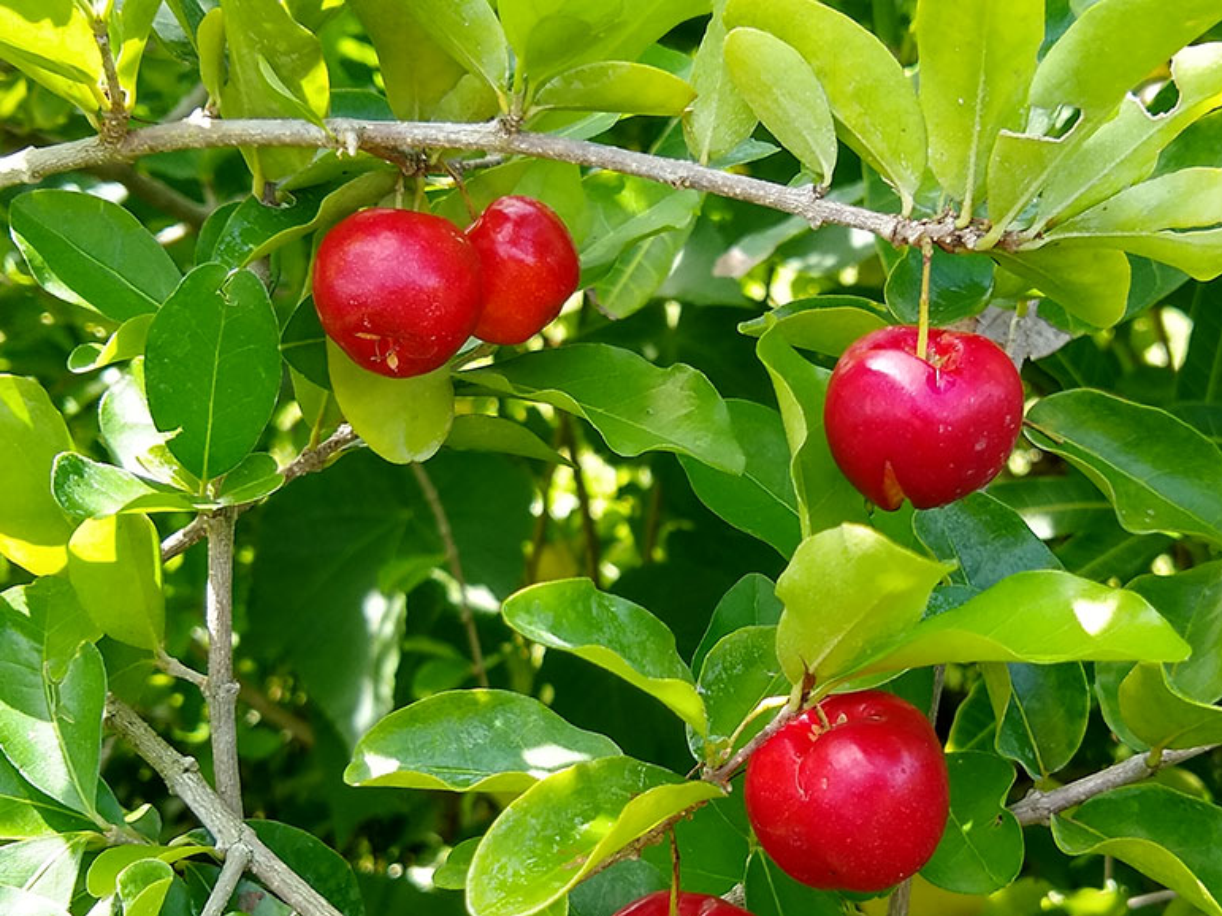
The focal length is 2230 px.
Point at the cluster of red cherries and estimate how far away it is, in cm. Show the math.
Pixel: (441, 281)
Edge pixels: (314, 303), (577, 259)
Span in the image = sqrt((577 - 314)**2 + (303 - 259)**2) = 267 px
True span ~ 3.4 cm
Depth = focal length * true span / span in the image = 2230 * 3.4 / 267 = 28.4 cm
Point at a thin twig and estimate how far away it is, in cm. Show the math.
Pixel: (221, 658)
Edge pixels: (221, 509), (233, 813)
Span in the image = sqrt((233 - 221)**2 + (813 - 509)**2) = 304 px
True span ~ 4.1 cm
Depth = focal length * true span / span in the image = 2230 * 4.1 / 304 = 30.1 cm
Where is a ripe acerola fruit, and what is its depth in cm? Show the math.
Pixel: (923, 416)
Edge pixels: (826, 433), (1023, 395)
Span in the image = sqrt((1023 - 826)**2 + (433 - 395)**2) = 201 px
True span ~ 2.4 cm
Depth = focal length * true span / span in the image = 2230 * 2.4 / 201 = 26.6 cm
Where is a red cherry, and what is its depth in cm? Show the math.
Pixel: (850, 793)
Edge pixels: (766, 850), (934, 736)
Span in the image = sqrt((934 - 766)**2 + (850 - 736)**2) = 203 px
True span ~ 2.4 cm
Depth = focal length * true span / span in the image = 2230 * 2.4 / 203 = 26.4 cm
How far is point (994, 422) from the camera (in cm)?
27.4
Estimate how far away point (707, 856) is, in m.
0.317
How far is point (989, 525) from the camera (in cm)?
30.7
